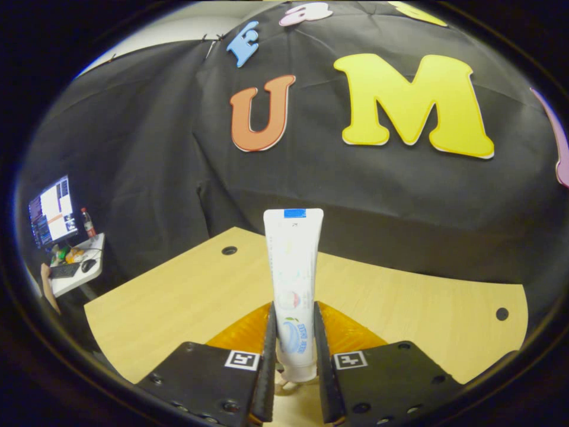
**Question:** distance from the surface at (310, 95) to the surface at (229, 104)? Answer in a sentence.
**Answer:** The real-world distance between the surface at (310, 95) and the surface at (229, 104) is approximately 397 mm.

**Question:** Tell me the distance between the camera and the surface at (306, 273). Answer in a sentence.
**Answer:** Relative to the camera, the surface at (306, 273) sits at a depth of 115 mm.

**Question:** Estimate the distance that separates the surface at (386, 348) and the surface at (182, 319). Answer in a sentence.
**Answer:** The segment joining the surface at (386, 348) and the surface at (182, 319) has a length of 412 mm.

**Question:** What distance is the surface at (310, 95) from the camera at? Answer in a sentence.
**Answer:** The picture puts the surface at (310, 95) at a depth of 457 mm.

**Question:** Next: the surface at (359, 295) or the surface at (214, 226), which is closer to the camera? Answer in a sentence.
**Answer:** For the surface at (359, 295) versus the surface at (214, 226), closer to the camera is the surface at (359, 295).

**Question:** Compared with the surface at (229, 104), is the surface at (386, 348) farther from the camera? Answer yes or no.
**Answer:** no

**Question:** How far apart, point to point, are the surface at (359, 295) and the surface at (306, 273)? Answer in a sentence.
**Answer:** Measured in 3D, the distance from the surface at (359, 295) to the surface at (306, 273) is 328 mm.

